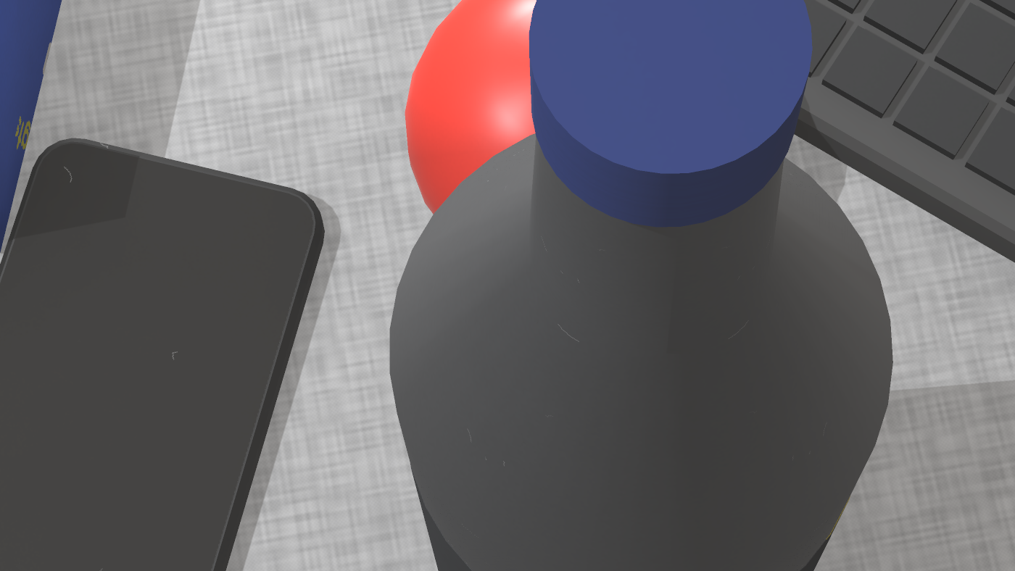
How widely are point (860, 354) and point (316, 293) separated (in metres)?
0.235

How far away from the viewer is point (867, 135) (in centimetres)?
56.0

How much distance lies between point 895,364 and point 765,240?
269 millimetres

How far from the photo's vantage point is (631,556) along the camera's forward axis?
348 millimetres

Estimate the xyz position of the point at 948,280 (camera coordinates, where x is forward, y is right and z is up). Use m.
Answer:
(0.564, 0.102, 0.001)

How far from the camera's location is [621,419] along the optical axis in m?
0.325

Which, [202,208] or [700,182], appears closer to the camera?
[700,182]

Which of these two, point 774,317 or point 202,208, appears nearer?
point 774,317

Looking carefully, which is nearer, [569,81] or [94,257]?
[569,81]

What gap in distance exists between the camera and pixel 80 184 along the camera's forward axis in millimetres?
567

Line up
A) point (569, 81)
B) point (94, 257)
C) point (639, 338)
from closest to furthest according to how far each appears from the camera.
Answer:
point (569, 81), point (639, 338), point (94, 257)

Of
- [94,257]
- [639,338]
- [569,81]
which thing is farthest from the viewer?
[94,257]

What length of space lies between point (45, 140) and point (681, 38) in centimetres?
34.7

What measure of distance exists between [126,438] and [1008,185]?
0.681 feet

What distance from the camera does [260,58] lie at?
0.585 metres

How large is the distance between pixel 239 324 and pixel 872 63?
15.8 centimetres

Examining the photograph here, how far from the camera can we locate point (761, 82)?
0.256 m

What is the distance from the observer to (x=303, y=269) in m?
0.560

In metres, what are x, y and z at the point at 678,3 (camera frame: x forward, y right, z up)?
(0.259, 0.018, 0.030)

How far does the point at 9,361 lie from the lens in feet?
1.819

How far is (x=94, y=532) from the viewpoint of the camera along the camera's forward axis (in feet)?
1.778

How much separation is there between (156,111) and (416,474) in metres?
0.223

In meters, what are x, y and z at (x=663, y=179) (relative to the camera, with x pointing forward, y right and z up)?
(0.255, 0.016, 0.011)
